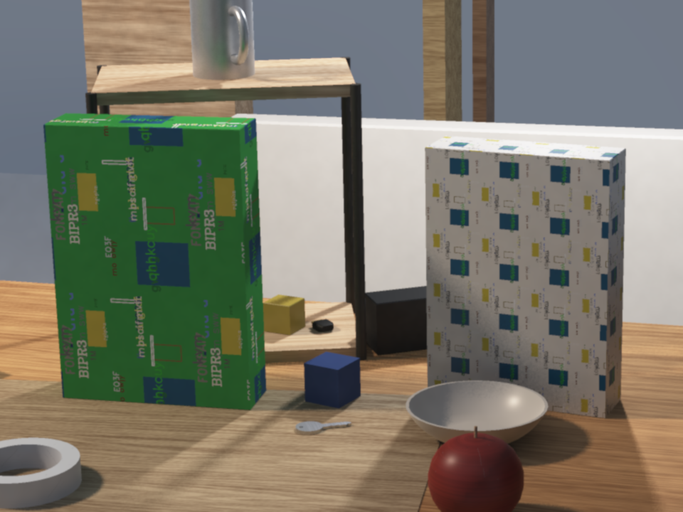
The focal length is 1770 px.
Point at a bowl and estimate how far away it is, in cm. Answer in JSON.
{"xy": [477, 409], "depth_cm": 175.1}
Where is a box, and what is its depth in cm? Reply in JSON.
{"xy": [157, 258], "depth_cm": 177.2}
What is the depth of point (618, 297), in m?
1.75
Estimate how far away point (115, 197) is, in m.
1.76
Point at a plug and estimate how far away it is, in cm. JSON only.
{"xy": [322, 325], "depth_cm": 198.6}
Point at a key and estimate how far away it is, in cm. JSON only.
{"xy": [317, 427], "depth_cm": 173.6}
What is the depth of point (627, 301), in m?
2.95
